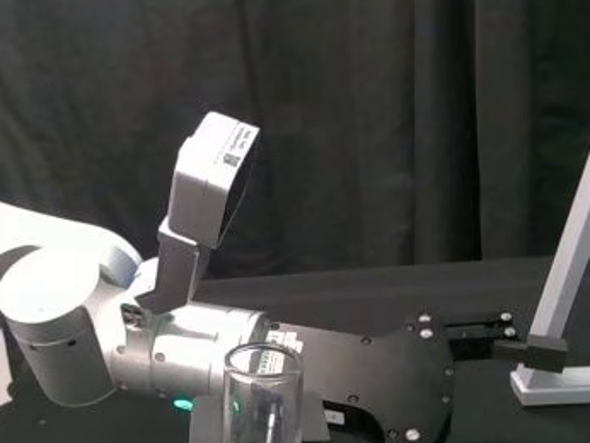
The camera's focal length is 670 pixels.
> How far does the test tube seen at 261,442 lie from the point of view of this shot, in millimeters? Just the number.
148
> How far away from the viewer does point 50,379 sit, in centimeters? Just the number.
37.6
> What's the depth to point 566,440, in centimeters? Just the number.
47.3
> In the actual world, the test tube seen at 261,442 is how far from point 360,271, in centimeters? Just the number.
59.3
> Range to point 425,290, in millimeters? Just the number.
683
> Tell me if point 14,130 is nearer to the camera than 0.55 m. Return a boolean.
false
